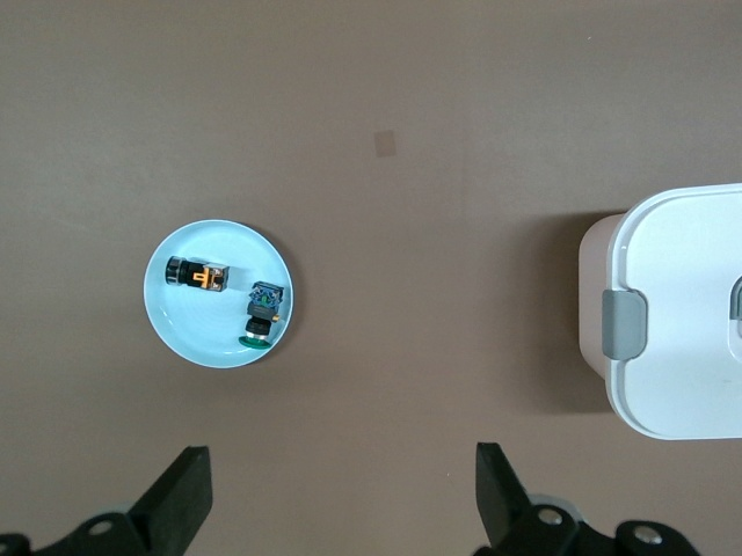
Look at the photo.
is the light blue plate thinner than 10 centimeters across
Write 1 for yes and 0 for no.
0

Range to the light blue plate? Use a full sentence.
The photo places the light blue plate at a depth of 57.3 centimeters.

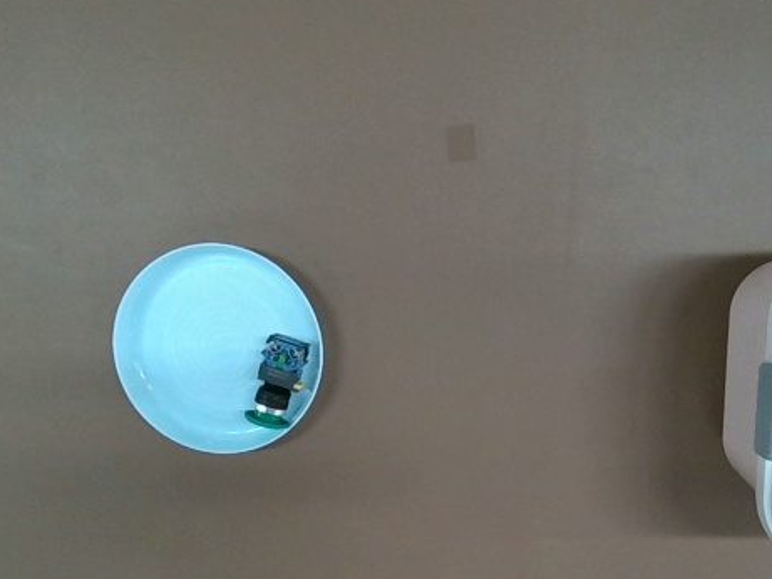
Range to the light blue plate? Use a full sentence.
The photo places the light blue plate at a depth of 57.5 centimeters.

